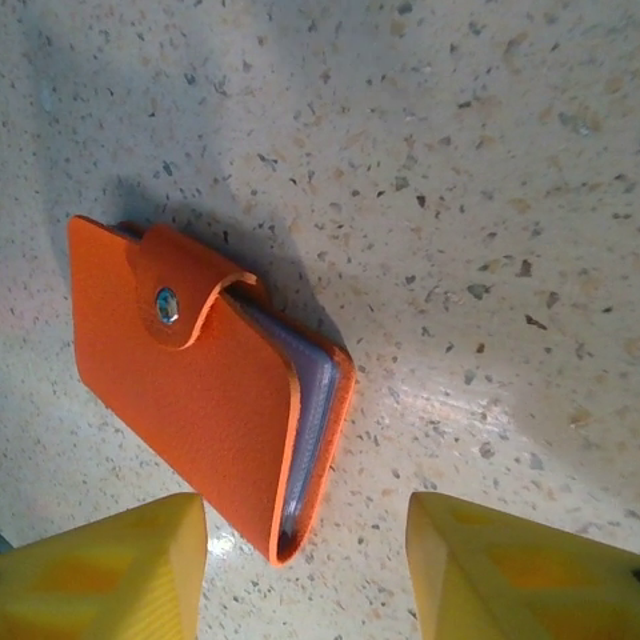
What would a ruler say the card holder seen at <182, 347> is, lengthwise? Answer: The span of the card holder seen at <182, 347> along its longest direction is 11.0 cm.
